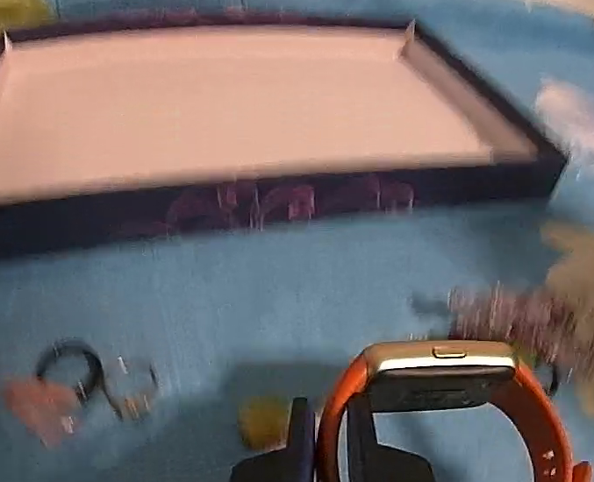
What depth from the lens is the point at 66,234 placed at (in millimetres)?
194

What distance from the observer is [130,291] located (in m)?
0.192

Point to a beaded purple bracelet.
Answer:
(524,315)

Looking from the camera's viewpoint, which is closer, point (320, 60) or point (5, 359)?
point (5, 359)

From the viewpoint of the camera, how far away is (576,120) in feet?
1.225

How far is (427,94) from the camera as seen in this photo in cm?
35.6

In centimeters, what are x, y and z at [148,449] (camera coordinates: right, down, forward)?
(-4.5, 6.1, 14.7)

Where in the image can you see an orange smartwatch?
(533,411)

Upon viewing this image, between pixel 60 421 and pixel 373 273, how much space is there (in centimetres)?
13.1

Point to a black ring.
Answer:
(72,367)

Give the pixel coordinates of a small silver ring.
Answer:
(138, 398)

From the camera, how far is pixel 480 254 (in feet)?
0.772

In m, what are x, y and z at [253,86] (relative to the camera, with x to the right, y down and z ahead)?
(-0.027, -0.095, 0.320)

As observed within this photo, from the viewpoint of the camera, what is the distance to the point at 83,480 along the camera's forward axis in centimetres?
13.5

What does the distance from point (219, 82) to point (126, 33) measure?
2.95 inches

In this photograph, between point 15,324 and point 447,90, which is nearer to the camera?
point 15,324

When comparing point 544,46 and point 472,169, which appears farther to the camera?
point 544,46

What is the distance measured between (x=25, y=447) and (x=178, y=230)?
0.340 feet

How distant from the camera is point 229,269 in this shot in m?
0.207

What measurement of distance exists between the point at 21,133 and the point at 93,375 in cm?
15.8

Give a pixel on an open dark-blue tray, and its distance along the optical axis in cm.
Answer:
(234,214), 21.5 cm

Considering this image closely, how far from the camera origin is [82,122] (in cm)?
26.9
